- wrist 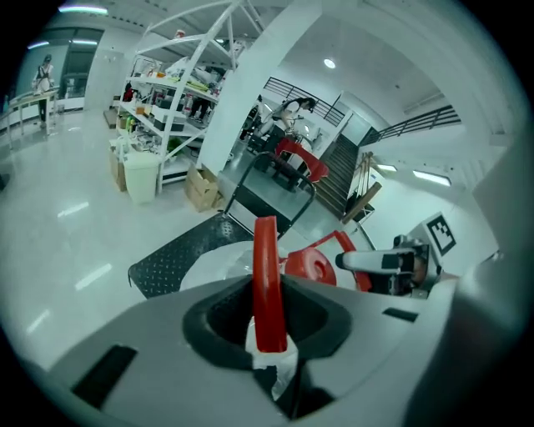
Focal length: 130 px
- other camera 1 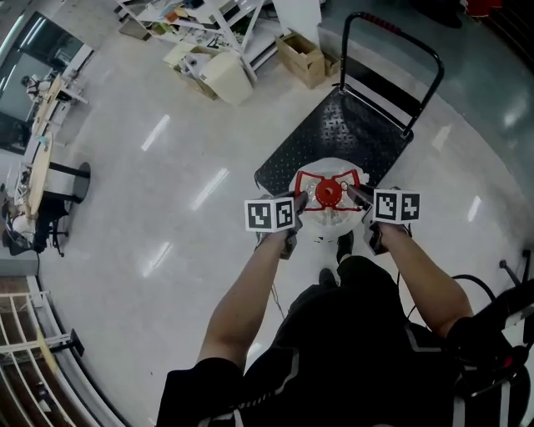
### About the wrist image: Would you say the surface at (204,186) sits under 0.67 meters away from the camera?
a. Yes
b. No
b.

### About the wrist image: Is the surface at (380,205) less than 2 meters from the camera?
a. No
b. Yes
a.

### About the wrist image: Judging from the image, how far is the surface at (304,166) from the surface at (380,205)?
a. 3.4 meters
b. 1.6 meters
a.

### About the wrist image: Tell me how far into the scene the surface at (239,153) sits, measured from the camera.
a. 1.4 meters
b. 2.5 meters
b.

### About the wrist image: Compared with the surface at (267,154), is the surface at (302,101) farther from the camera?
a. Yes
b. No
a.

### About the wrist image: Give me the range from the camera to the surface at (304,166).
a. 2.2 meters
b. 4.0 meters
a.

